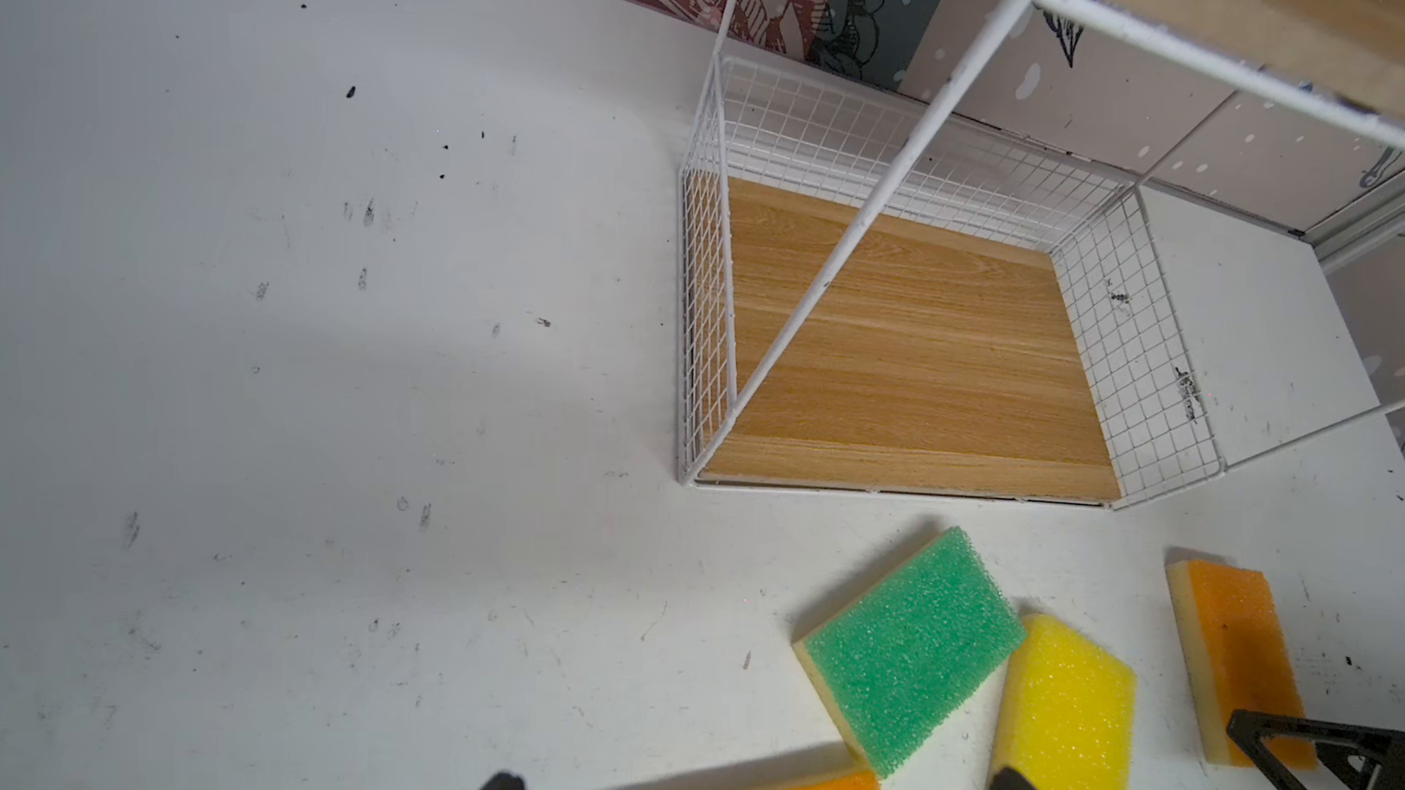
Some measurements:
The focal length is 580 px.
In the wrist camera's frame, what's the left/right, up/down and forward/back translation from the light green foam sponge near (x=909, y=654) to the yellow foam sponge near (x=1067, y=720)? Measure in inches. right 3.5 / down 1.5 / forward 0.7
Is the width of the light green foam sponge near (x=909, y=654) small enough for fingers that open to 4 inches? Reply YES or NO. YES
